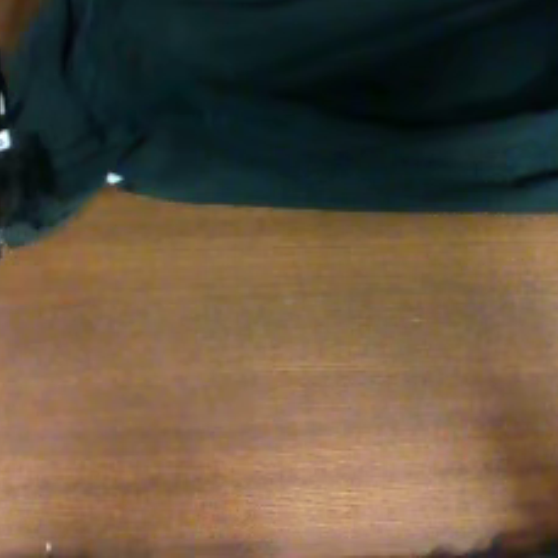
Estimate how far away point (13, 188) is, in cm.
80.4
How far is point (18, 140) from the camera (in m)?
0.843
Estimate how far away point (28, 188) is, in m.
0.842
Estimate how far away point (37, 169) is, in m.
0.843
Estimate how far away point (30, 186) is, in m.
0.842
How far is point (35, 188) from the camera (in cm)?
84.2
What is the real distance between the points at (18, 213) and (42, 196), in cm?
2.2
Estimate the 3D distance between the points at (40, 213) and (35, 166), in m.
0.035
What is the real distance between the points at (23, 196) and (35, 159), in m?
0.029
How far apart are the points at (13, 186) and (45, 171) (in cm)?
4.2
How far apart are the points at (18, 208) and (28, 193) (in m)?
0.013
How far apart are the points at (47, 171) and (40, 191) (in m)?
0.016
